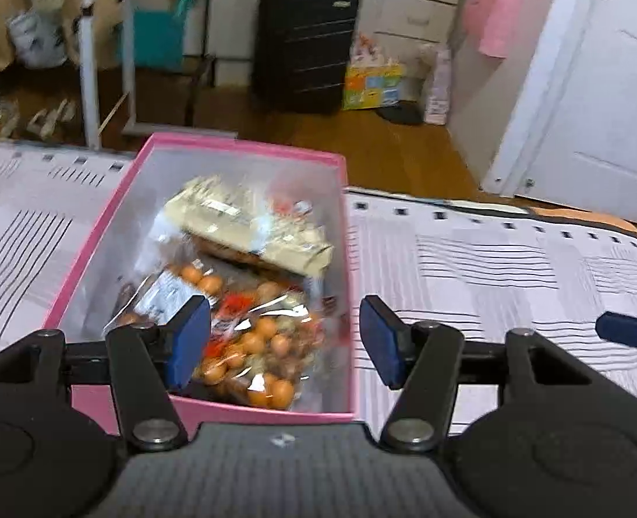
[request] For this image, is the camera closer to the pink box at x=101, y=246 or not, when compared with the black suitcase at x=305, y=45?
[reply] Yes
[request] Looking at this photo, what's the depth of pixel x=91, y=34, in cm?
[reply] 76.3 centimetres
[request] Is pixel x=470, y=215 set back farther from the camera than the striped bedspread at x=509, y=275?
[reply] Yes
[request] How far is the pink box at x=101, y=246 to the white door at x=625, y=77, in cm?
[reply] 160.3 centimetres
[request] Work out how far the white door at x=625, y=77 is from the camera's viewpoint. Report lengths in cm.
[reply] 113.2 centimetres
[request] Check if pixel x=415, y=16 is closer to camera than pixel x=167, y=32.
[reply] No
